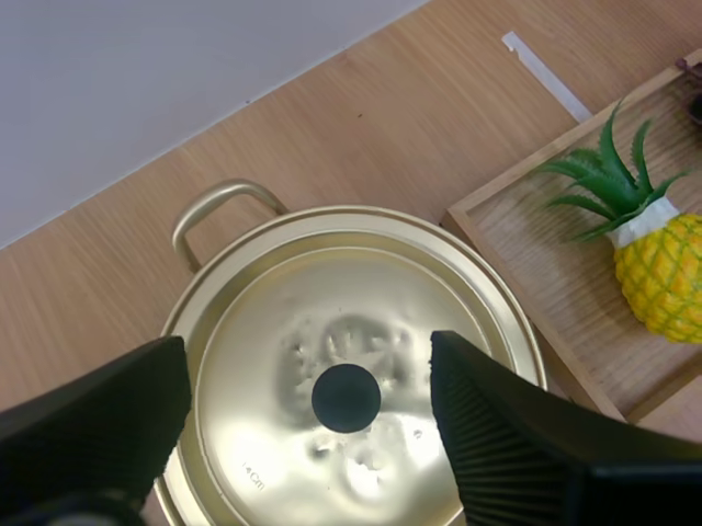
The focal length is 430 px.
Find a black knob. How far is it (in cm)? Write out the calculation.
Pixel: (348, 398)
Opposite edges: (312, 398), (381, 398)
Apparent span = 381 - 312 = 69 px
True span ≈ 2.7 cm
Depth = focal length × true span / apparent span = 430 × 2.7 / 69 = 16.8 cm
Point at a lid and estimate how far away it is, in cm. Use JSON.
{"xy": [330, 318], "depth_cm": 19.0}
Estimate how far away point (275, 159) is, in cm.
29.4
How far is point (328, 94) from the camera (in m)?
0.307
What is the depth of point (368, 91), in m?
0.306
